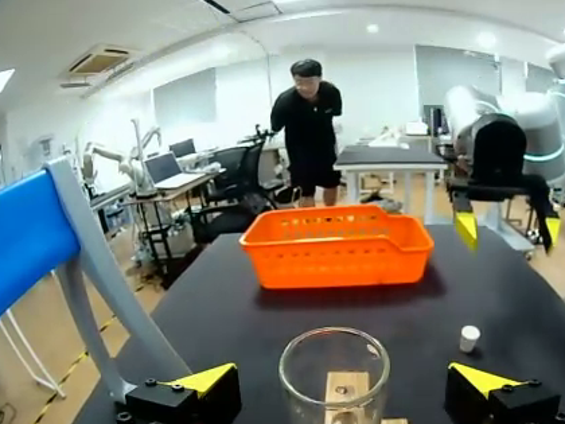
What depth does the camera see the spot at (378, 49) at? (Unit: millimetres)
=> Around 4352 millimetres
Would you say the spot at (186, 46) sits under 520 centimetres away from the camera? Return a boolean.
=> True
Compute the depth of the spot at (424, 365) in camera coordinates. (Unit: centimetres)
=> Around 25 centimetres
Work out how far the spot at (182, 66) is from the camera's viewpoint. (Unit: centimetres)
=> Around 450 centimetres
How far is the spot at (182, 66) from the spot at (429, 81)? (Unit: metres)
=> Around 4.41 metres
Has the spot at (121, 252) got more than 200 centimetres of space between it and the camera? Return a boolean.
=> True
